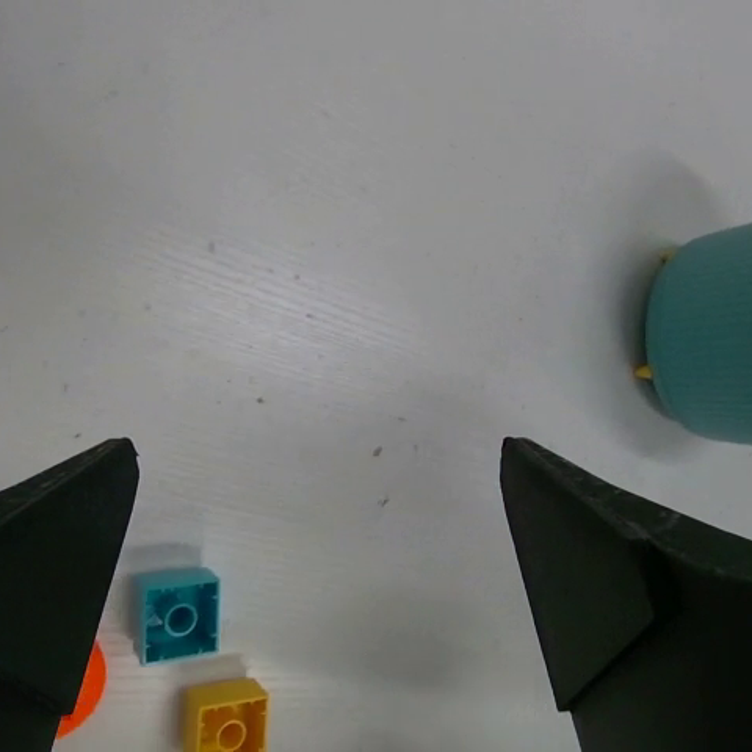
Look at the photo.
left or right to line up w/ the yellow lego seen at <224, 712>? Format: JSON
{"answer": "left"}
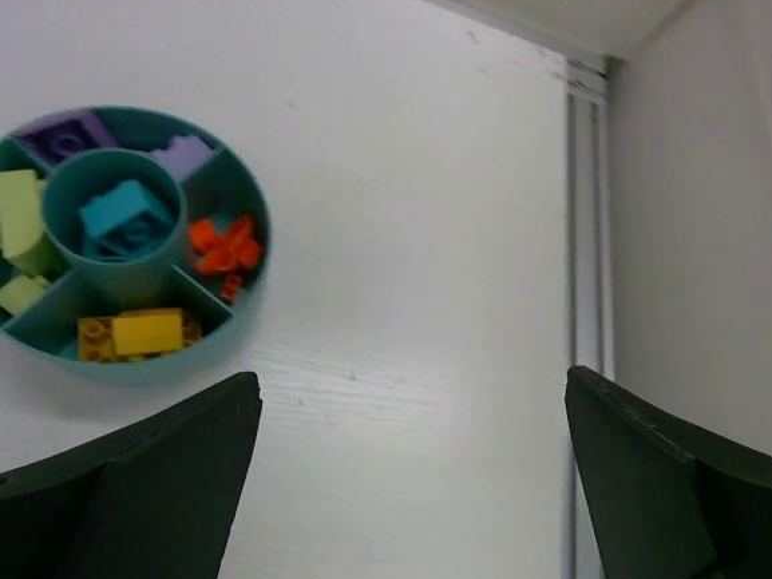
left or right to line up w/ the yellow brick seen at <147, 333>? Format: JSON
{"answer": "left"}
